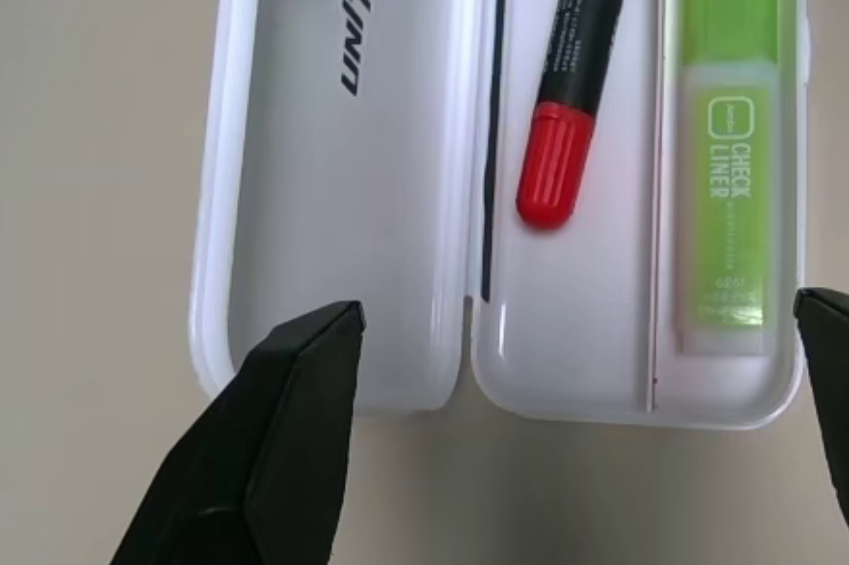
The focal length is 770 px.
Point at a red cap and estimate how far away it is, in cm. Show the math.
Location: (558, 141)
Edges: (539, 229), (567, 106)
Size in pixels = √((567 - 539)² + (229 - 106)²) = 126 px
True size ≈ 3.4 cm
Distance from the camera = focal length × true size / size in pixels = 770 × 3.4 / 126 = 20.8 cm
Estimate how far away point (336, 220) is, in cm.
16.7
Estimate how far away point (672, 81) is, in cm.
21.4
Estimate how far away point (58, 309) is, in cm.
24.4
